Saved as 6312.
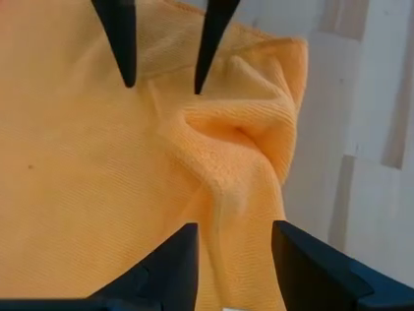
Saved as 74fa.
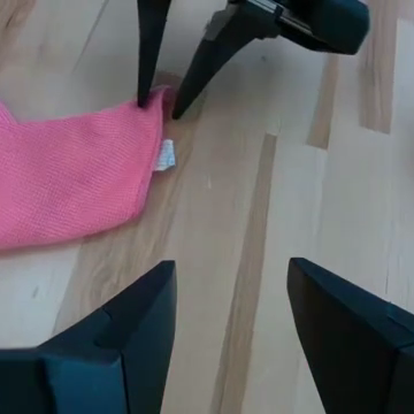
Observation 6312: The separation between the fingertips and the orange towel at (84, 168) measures 15.2 cm.
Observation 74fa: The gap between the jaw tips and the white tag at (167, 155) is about 13.1 cm.
